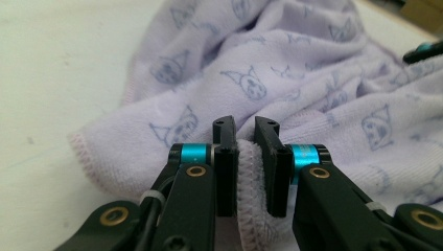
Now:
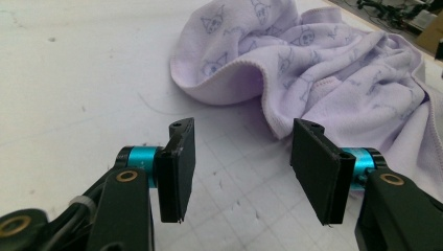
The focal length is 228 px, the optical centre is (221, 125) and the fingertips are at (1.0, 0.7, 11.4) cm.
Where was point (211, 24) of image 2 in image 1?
[182, 17]
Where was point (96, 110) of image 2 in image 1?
[48, 141]
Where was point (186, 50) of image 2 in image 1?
[150, 49]
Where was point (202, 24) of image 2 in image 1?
[171, 16]
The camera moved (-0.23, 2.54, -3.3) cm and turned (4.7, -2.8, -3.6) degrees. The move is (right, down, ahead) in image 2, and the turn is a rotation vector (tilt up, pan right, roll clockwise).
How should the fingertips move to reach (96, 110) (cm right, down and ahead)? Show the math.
In image 1: (48, 141)
Lens distortion: small
Corrected for the turn = (48, 141) rotated by (-4.7, 2.8, 3.6) degrees = (63, 149)
Shift in y = 149 - 110 = 39 px
Pixels from centre = 149 - 125 = 24 px
Depth = (focal length * move down - pixels from centre * move ahead) / shift = (228 * 2.54 - 24 * (-3.3)) / 39 = (579.12 - (-79.2)) / 39 = 658.32 / 39 = 16.9 cm
Right of the camera = (x - centre x) * depth / focal length = (96 - 221) * 16.9 / 228 = -9.3 cm
Down from the camera = (y - centre y) * depth / focal length = (110 - 125) * 16.9 / 228 = -1.1 cm
From the fingertips = (right, down, depth) - fingertips = (-9.3, -1.1, 16.9) - (1.0, 0.7, 11.4) = (-10.3, -1.8, 5.5) cm
Between the fingers? no
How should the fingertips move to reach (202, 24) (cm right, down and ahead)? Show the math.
In image 1: (171, 16)
Lens distortion: small
Corrected for the turn = (171, 16) rotated by (-4.7, 2.8, 3.6) degrees = (190, 37)
Shift in y = 37 - 24 = 13 px
Pixels from centre = 37 - 125 = -88 px
Depth = (focal length * move down - pixels from centre * move ahead) / shift = (228 * 2.54 - (-88) * (-3.3)) / 13 = (579.12 - 290.4) / 13 = 288.72 / 13 = 22.2 cm
Right of the camera = (x - centre x) * depth / focal length = (202 - 221) * 22.2 / 228 = -1.9 cm
Down from the camera = (y - centre y) * depth / focal length = (24 - 125) * 22.2 / 228 = -9.8 cm
From the fingertips = (right, down, depth) - fingertips = (-1.9, -9.8, 22.2) - (1.0, 0.7, 11.4) = (-2.9, -10.5, 10.8) cm
Between the fingers? no
